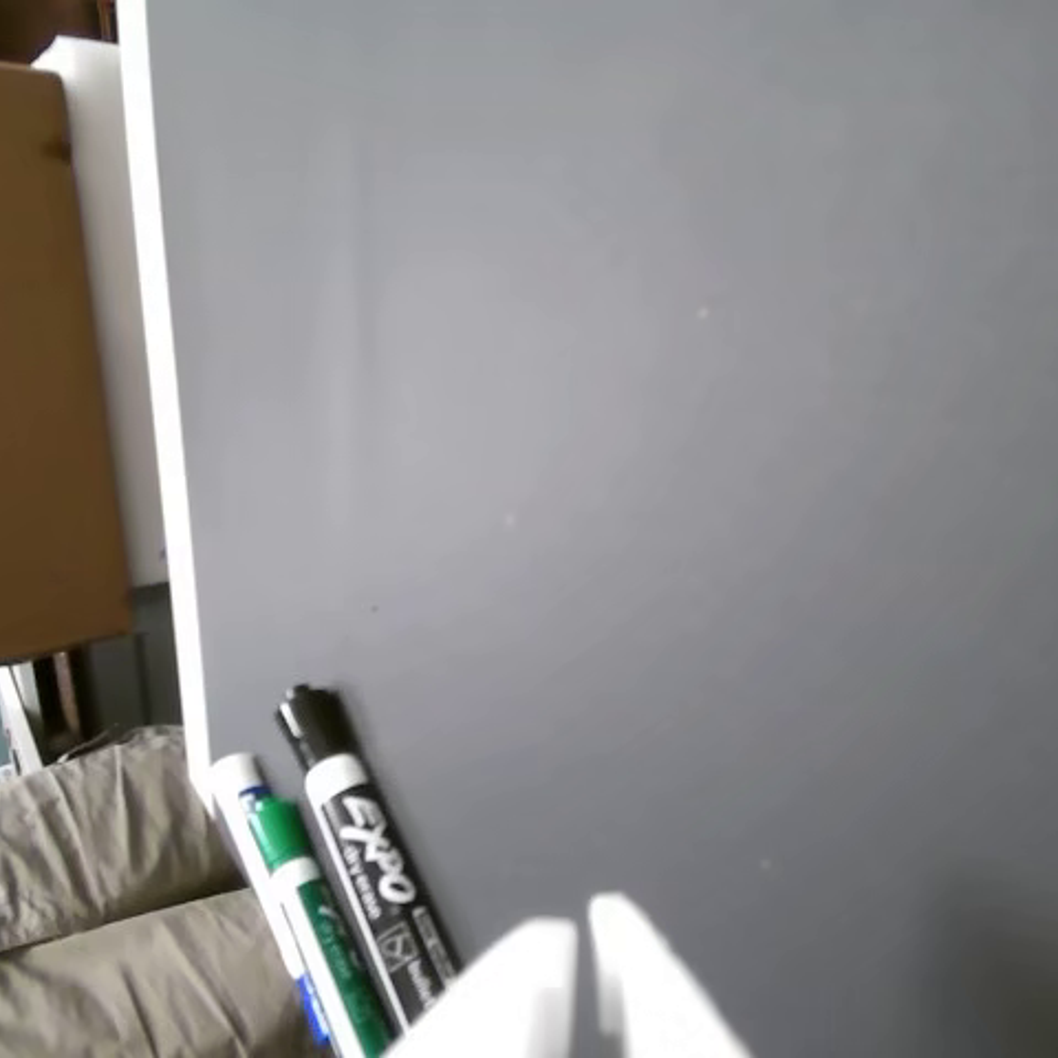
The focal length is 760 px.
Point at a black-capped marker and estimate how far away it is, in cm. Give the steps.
Position in the image: (389, 904)
Edge pixels: (330, 867), (400, 836)
Apparent size = sqrt((400 - 330)^2 + (867 - 836)^2) = 77 px
True size: about 2.1 cm
Distance from the camera = focal length * true size / apparent size = 760 * 2.1 / 77 = 20.7 cm
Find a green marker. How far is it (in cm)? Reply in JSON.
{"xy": [358, 1026], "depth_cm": 22.9}
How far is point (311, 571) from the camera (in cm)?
23.1
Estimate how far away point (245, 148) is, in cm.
20.8
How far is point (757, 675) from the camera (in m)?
0.10
